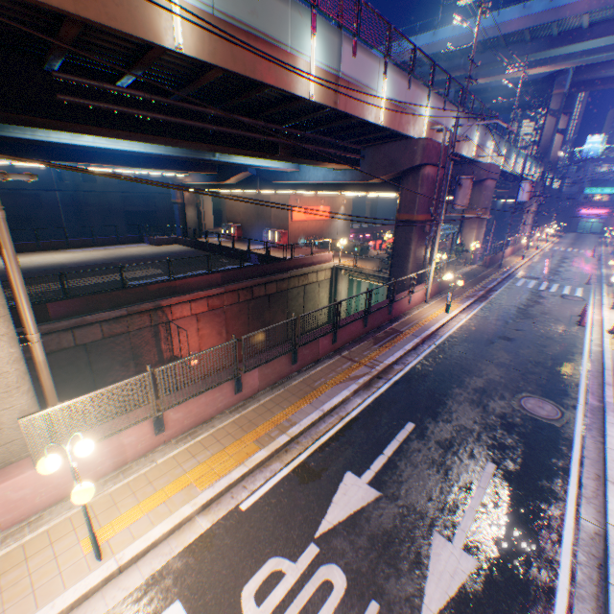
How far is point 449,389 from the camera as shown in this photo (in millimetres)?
10703

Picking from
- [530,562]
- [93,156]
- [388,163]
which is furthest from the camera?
[93,156]

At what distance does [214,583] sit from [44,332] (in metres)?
13.8

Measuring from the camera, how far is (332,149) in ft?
58.4

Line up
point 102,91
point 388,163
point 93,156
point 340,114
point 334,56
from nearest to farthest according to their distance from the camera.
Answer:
point 102,91, point 334,56, point 340,114, point 388,163, point 93,156

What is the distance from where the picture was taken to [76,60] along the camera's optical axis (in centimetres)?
862

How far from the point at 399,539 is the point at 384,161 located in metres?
18.9

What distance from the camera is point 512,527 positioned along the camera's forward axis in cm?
624

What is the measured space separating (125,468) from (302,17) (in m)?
14.2

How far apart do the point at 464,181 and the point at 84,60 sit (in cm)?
1597

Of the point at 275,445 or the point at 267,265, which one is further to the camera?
the point at 267,265

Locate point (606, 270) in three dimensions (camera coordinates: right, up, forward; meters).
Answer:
(29.69, 3.66, 30.41)

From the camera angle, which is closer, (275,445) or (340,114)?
(275,445)

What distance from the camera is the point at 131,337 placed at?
55.3 ft

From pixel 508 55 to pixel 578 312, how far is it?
38.8 metres

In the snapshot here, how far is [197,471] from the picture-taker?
23.0 ft

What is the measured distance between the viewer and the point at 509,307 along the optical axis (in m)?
19.3

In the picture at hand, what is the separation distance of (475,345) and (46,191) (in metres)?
48.2

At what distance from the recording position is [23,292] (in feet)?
21.3

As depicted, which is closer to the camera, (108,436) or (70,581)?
(70,581)

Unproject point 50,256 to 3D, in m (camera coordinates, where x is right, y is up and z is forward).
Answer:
(-23.30, 4.57, 27.88)

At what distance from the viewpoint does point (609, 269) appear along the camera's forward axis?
30844 mm

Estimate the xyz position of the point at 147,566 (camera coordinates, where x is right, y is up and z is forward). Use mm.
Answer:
(-2803, -4553, 5387)
